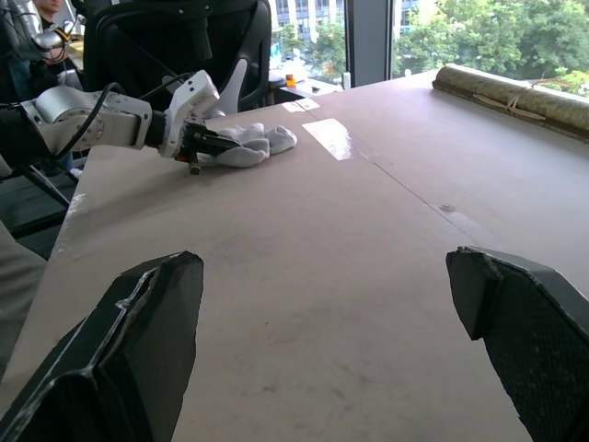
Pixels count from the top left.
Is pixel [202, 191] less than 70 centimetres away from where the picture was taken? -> yes
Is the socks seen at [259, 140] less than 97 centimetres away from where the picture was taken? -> yes
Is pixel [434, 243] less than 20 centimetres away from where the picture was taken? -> no
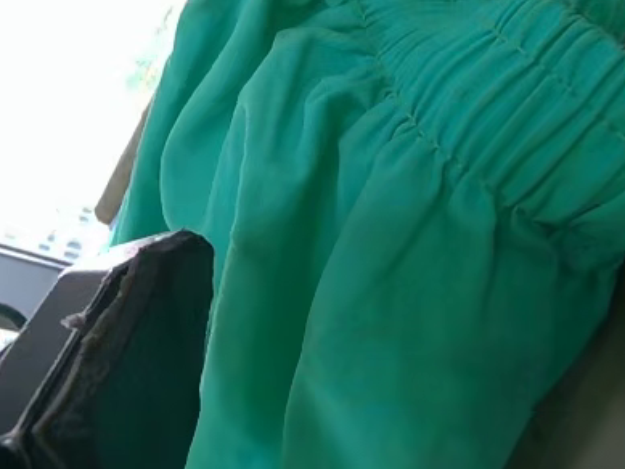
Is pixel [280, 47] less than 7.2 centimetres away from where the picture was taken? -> no
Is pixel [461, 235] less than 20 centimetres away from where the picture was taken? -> yes
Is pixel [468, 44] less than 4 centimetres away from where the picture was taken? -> no
